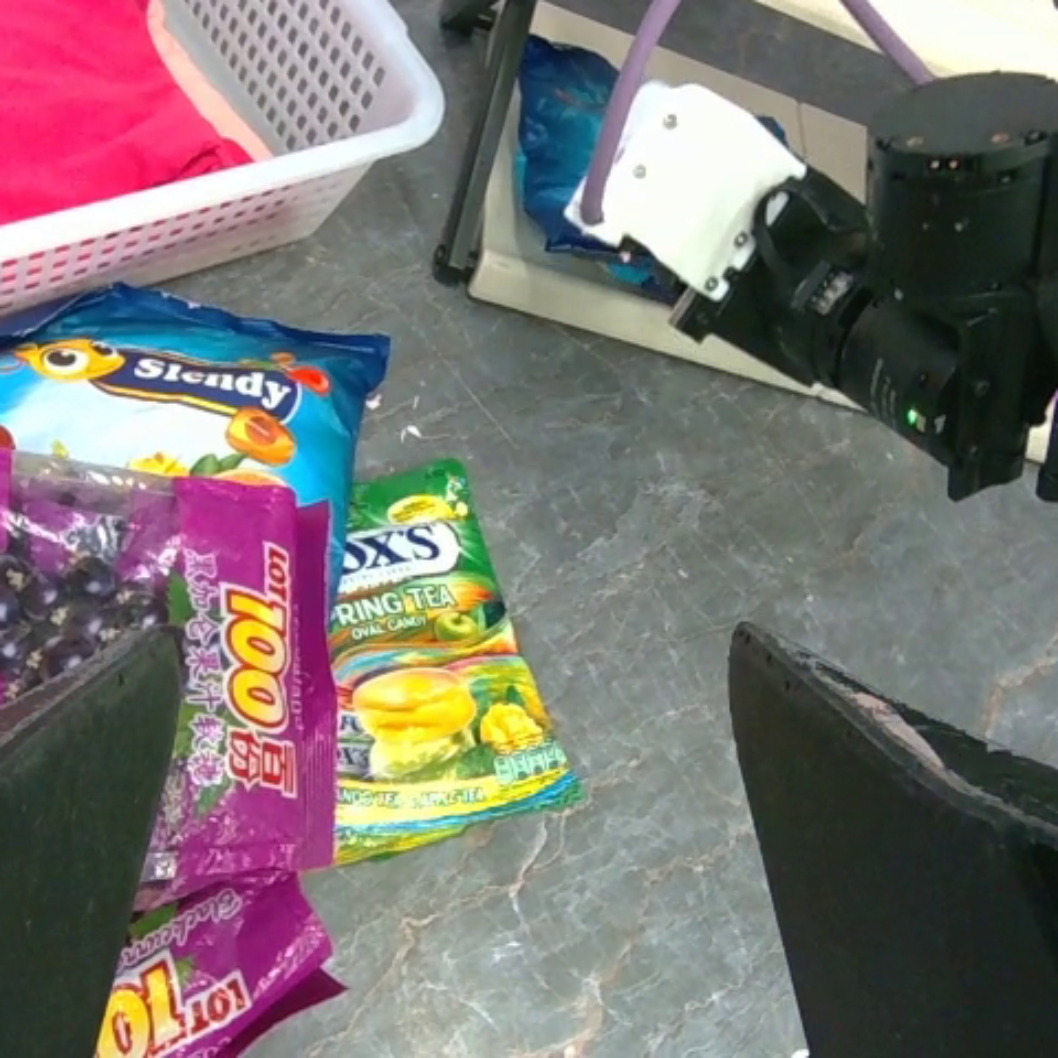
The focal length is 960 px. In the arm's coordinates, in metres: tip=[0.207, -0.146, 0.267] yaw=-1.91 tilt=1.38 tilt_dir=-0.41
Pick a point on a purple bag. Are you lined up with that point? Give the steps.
Purple bag: at (230, 948)
Where the gripper would land, going straight down: (282, 838)
Error right in the image ≈ -0.008 m
Error up in the image ≈ -0.028 m
Image right, in the arm's axes = (cos(yaw), sin(yaw)) = (cos(-1.91), sin(-1.91)) = (-0.333, -0.943)
Image up, in the arm's axes = (-sin(yaw), cos(yaw)) = (0.943, -0.333)
Move = error right × image right + error up × image up = -0.008 × (-0.333, -0.943) + (-0.028) × (0.943, -0.333) = (-0.024, 0.017) m
New position = tip + move = (0.207, -0.146) + (-0.024, 0.017) = (0.183, -0.129) m
Distance to move = √((-0.024)² + 0.017²) = 0.029 m
Lined up (within 0.02 m)? 0.029 ≥ 0.02, so no
